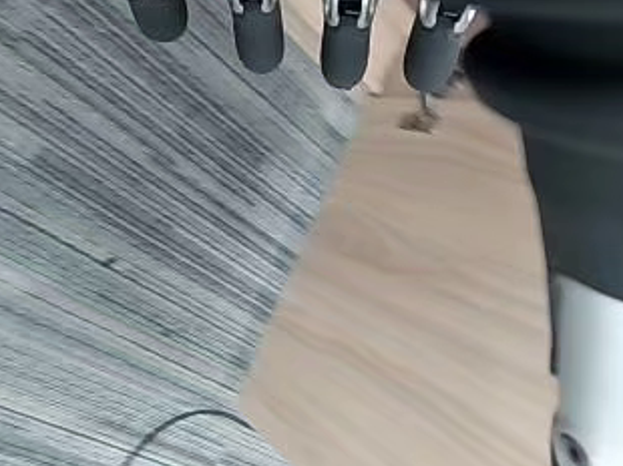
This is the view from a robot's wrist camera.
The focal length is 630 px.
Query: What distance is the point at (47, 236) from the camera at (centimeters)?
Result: 63.0 cm.
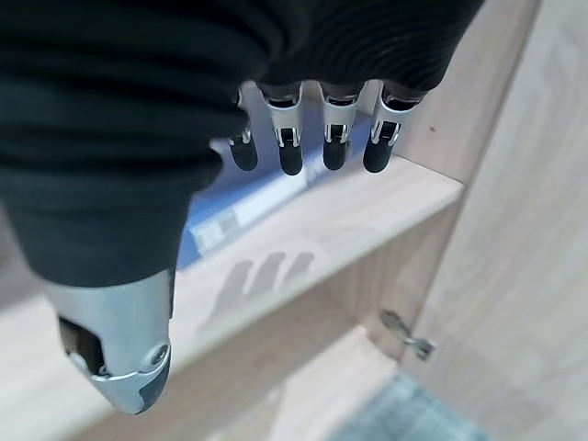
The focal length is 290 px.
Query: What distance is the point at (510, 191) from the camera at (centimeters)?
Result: 29.8 cm.
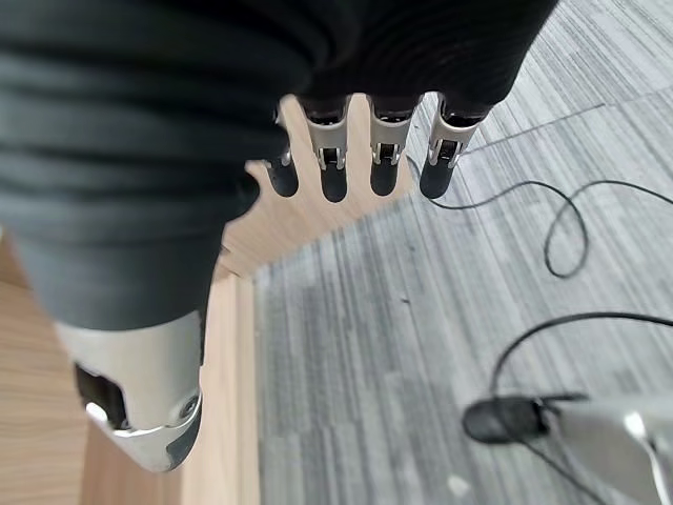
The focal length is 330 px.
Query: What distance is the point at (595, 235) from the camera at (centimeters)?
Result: 56.9 cm.
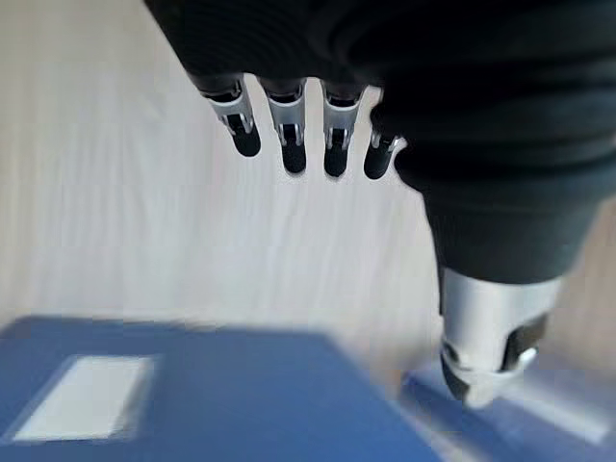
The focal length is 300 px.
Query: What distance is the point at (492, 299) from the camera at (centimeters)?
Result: 6.9 cm.
